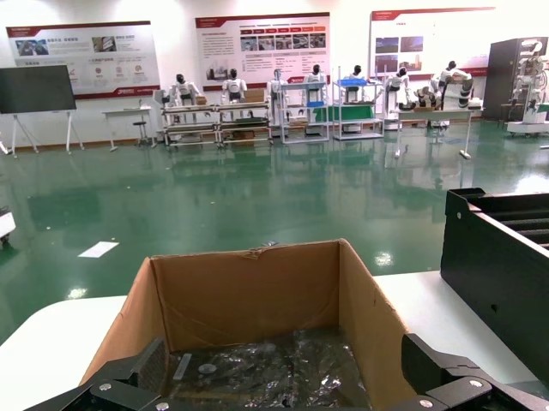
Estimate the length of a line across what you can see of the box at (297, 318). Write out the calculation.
Actual size ≈ 25.4 cm
Edges: (125, 303), (406, 328)
Size in the image = sqrt((406 - 125)^2 + (328 - 303)^2) = 282 px
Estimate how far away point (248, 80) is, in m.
6.347
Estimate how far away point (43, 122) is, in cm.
609.8
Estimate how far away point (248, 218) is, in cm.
298.5
